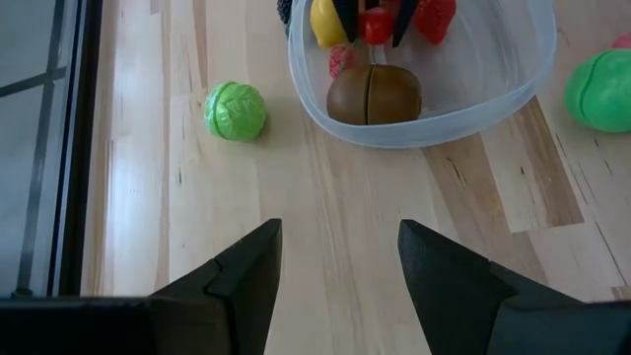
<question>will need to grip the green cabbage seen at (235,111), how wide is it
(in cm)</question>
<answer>My estimate is 5.1 centimetres.</answer>
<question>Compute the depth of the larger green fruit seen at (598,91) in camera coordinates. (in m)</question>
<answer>The depth is 0.186 metres.</answer>
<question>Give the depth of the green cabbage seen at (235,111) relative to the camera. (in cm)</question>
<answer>Approximately 25.2 centimetres.</answer>
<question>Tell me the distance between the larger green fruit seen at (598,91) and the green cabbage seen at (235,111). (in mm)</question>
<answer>I get 240 millimetres.</answer>
